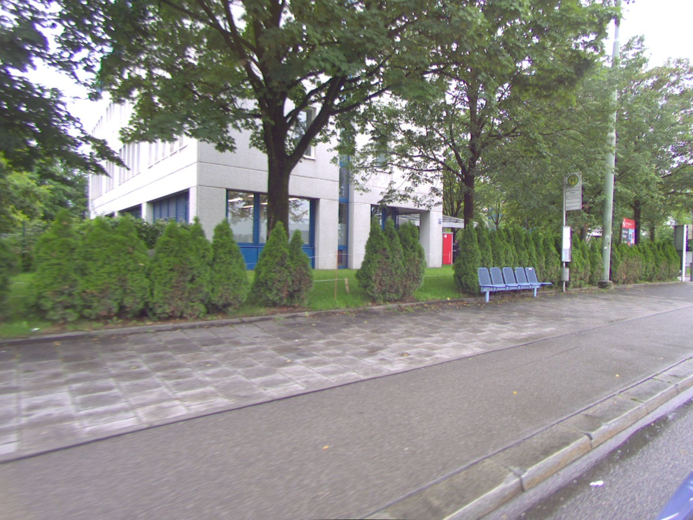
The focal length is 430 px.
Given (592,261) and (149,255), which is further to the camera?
(592,261)

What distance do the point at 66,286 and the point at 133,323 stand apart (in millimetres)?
910

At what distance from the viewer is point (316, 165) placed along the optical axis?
1760 cm

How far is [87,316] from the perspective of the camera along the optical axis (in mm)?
5888

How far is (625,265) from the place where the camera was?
1546cm

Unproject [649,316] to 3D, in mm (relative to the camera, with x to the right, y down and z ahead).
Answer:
(6509, 1160, 8991)

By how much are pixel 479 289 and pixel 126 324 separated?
24.6 ft

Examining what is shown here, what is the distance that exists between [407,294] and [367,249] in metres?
1.28

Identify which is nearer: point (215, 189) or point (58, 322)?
point (58, 322)

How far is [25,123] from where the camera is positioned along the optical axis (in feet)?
24.5

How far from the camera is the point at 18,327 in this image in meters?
5.28

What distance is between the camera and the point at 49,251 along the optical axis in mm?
5412

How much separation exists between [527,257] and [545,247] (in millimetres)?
1332

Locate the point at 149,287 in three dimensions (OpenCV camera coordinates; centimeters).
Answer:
(-271, 36, 607)

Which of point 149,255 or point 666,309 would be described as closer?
point 149,255

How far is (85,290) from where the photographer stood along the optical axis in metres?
5.59

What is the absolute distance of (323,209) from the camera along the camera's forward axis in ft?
58.6

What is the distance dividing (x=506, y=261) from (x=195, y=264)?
7.80 metres

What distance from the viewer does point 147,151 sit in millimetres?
20473

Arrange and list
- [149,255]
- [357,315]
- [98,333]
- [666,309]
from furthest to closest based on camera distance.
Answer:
[666,309] > [357,315] > [149,255] > [98,333]

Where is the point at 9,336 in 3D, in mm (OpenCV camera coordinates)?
(-3829, 835, 5058)

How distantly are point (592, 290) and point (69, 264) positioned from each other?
13626 millimetres

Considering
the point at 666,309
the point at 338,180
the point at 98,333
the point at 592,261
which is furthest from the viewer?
the point at 338,180
